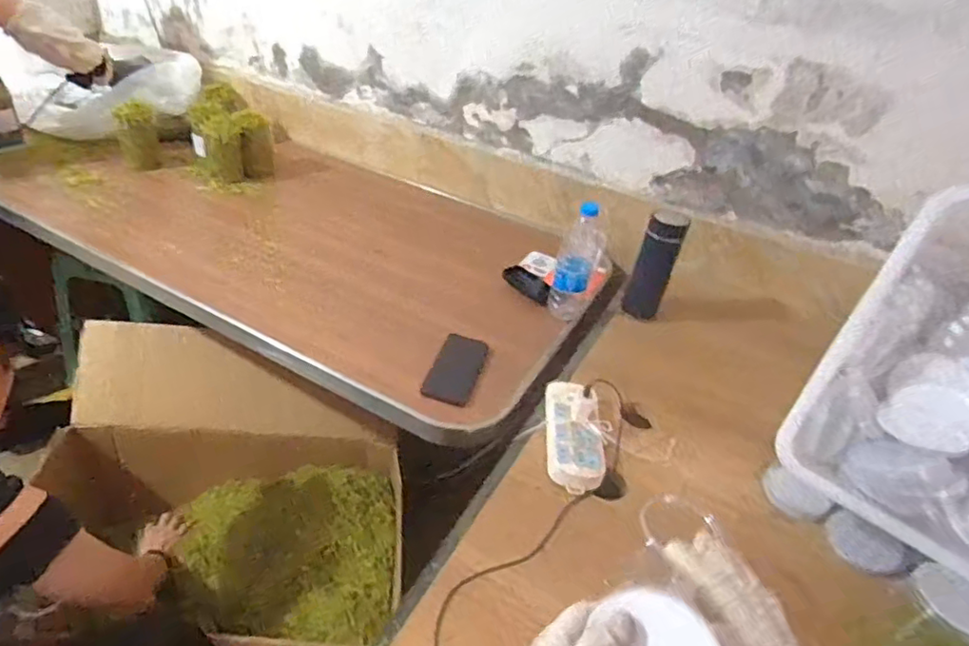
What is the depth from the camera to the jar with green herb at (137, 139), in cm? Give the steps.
Edges: (133, 99), (143, 170)
Physical span across the line of sight ≈ 17.2 cm
Span in pixels = √((143 − 133)² + (170 − 99)²) = 72 px
Focal length ≈ 610 px
Depth = focal length × physical span / span in pixels = 610 × 17.2 / 72 = 145.7 cm
